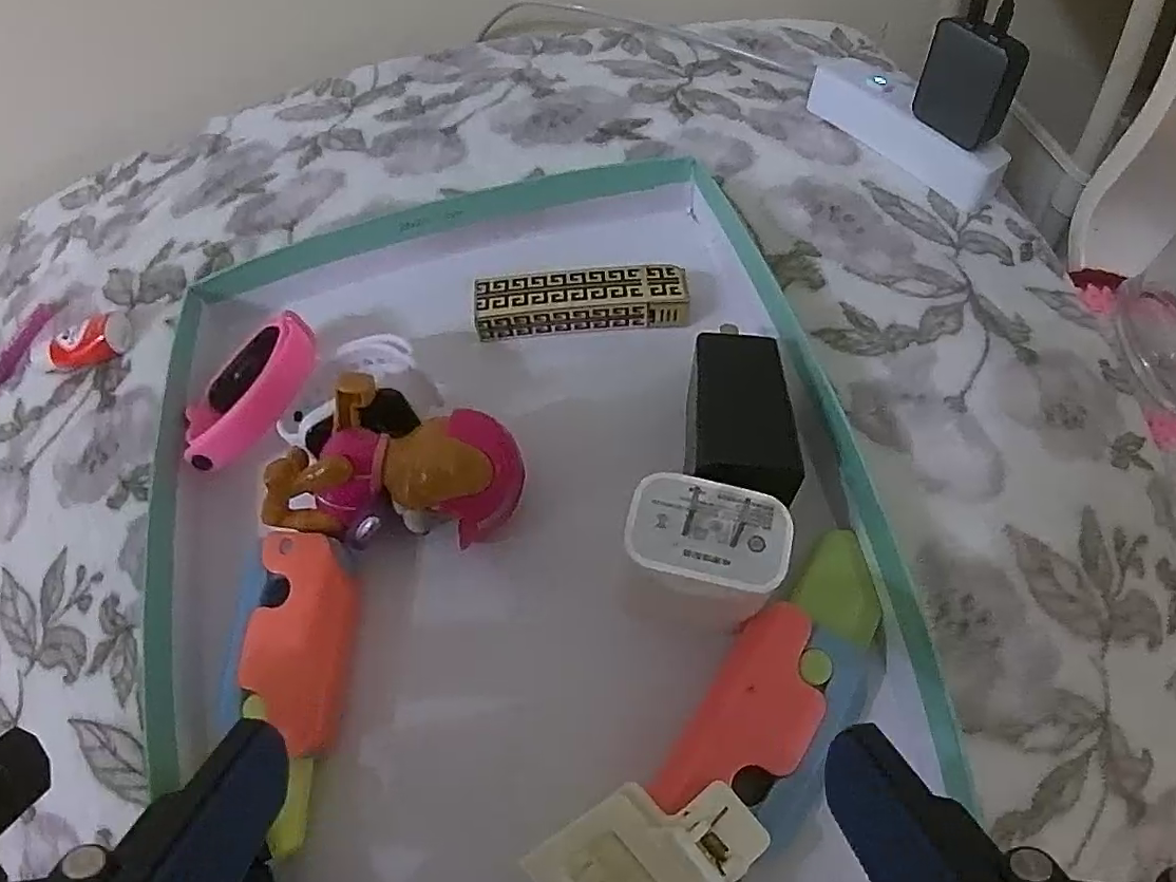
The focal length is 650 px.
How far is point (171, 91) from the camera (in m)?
0.350
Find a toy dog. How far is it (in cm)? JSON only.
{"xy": [414, 456], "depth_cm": 18.3}
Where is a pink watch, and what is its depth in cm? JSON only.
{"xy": [250, 393], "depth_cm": 20.5}
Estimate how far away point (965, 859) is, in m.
0.064
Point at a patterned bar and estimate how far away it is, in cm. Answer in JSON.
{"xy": [583, 300], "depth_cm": 22.7}
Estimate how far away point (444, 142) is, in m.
0.304
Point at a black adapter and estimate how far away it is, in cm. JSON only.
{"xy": [963, 76], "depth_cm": 20.5}
